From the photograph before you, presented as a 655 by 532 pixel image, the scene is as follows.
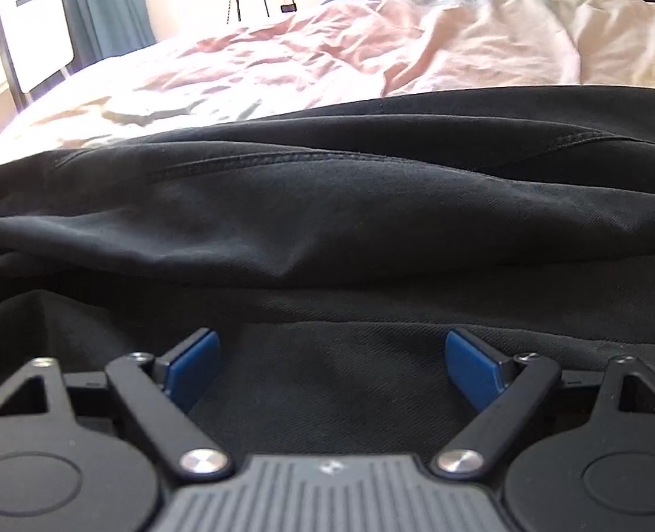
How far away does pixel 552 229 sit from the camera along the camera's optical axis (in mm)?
181

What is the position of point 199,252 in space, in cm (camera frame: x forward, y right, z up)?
(21.9, -6.5, 0.6)

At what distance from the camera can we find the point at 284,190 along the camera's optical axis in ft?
0.724

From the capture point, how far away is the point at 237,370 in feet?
0.648

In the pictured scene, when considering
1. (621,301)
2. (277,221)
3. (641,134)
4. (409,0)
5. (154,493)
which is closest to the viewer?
(154,493)

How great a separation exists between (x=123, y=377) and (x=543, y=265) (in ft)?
0.584

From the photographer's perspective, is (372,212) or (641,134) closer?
(372,212)

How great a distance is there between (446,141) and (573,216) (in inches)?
4.23

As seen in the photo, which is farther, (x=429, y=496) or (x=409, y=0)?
(x=409, y=0)

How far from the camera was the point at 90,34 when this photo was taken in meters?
1.504

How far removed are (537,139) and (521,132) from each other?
0.012 metres

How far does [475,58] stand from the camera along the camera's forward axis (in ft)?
1.363

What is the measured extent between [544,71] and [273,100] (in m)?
0.287

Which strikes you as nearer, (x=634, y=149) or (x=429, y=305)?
(x=429, y=305)

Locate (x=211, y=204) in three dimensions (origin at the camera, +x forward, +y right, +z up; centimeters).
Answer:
(23.6, -6.4, 3.4)

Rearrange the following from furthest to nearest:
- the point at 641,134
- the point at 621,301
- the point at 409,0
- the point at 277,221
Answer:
the point at 409,0 → the point at 641,134 → the point at 277,221 → the point at 621,301

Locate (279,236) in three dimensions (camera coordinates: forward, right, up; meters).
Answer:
(0.217, -0.024, 0.014)

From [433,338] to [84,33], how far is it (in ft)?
6.535

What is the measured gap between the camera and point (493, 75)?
1.261ft

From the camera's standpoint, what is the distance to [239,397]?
18.9 centimetres

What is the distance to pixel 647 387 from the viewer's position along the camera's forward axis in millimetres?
72

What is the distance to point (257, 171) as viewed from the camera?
23.0 centimetres

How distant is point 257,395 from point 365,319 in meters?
0.059
